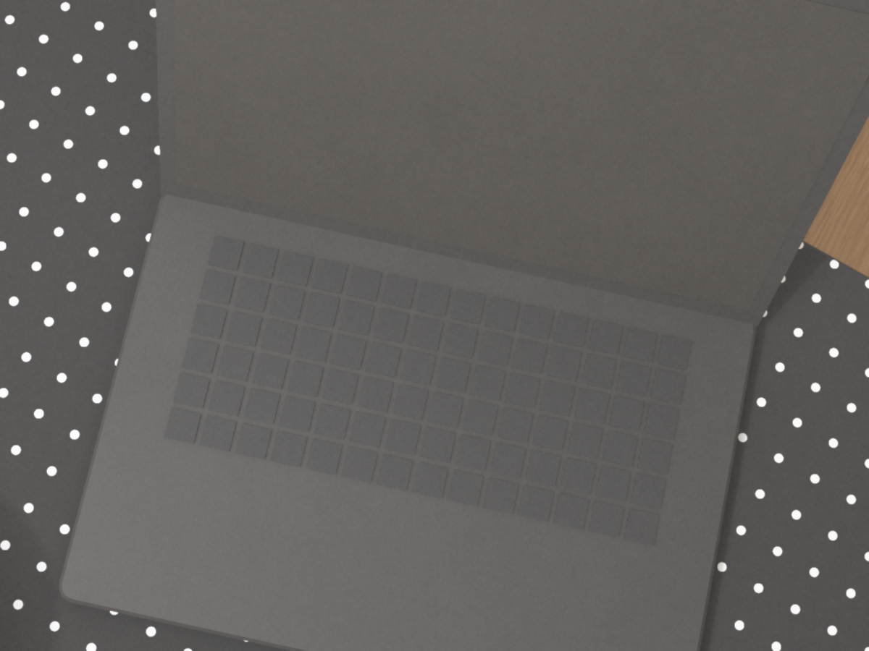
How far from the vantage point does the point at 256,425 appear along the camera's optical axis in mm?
638

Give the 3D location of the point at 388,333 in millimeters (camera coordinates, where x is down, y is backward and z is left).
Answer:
(4, -647, 25)

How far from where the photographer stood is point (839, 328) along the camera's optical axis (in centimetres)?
67.0

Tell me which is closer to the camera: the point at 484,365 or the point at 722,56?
the point at 722,56

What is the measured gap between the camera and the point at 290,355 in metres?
0.64

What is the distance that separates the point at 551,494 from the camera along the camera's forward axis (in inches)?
25.09

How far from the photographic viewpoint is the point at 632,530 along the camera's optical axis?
63.6cm

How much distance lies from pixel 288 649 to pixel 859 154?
44.68 inches

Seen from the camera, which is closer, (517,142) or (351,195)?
(517,142)

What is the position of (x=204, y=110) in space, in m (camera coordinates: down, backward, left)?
(-0.108, -0.608, 0.115)

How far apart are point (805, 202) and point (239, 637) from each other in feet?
1.18

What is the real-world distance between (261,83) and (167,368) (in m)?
0.16

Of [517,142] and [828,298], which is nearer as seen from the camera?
[517,142]

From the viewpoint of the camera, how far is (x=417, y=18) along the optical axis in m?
0.55

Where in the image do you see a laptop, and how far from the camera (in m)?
(455,315), 0.650 m

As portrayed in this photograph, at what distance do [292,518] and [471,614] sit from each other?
105 mm

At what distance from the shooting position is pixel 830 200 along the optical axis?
1.49 meters

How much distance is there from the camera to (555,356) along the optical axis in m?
0.65
